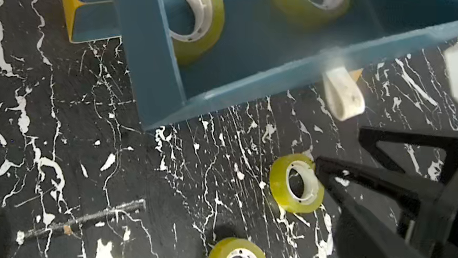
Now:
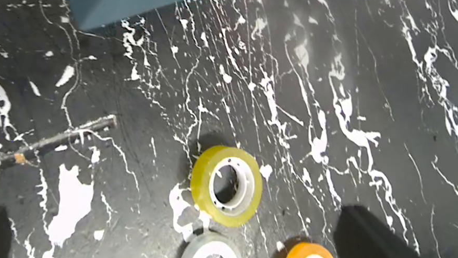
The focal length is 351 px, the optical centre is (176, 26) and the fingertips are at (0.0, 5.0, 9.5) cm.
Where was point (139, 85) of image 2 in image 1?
[165, 175]
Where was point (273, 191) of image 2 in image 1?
out of view
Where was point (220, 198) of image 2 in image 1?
out of view
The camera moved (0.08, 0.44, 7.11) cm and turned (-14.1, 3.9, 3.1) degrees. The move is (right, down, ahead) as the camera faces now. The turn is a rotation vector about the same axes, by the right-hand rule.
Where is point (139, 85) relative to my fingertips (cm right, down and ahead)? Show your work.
Match in image 1: (165, 175)
Lens distortion: small
With the camera's turn undone = (165, 175) rotated by (14.1, -3.9, -3.1) degrees = (148, 82)
Disparity in x = 148 − 139 = 9 px, too small to triangulate
Depth ≈ 25.1 cm
Right of the camera ≈ -2.6 cm
Down from the camera ≈ 4.0 cm
Offset = (right, down, depth) − fingertips = (-2.6, 4.0, 25.1) − (0.0, 5.0, 9.5) = (-2.6, -1.0, 15.6) cm
Between the fingers? no
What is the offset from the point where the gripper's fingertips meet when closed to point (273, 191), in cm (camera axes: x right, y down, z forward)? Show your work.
Match in image 1: out of view, so can't triangulate
Depth ≈ 27.3 cm
Right of the camera ≈ 7.6 cm
Down from the camera ≈ 12.0 cm
Offset = (right, down, depth) − fingertips = (7.6, 12.0, 27.3) − (0.0, 5.0, 9.5) = (7.6, 7.0, 17.8) cm
Between the fingers? no
